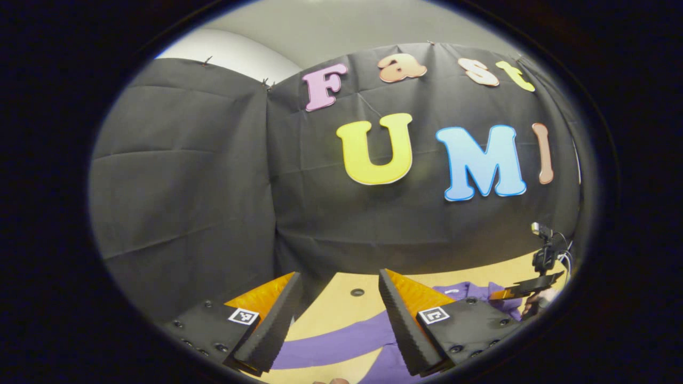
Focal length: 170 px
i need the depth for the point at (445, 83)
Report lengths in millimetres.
544 mm
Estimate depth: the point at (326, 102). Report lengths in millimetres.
888 mm
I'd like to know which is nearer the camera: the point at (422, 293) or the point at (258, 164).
the point at (422, 293)
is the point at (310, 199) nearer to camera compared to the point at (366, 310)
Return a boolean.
false
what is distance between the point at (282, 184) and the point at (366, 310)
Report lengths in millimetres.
921 mm
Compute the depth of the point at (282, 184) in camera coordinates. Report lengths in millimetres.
1048 mm
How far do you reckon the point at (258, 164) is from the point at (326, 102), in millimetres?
629 mm
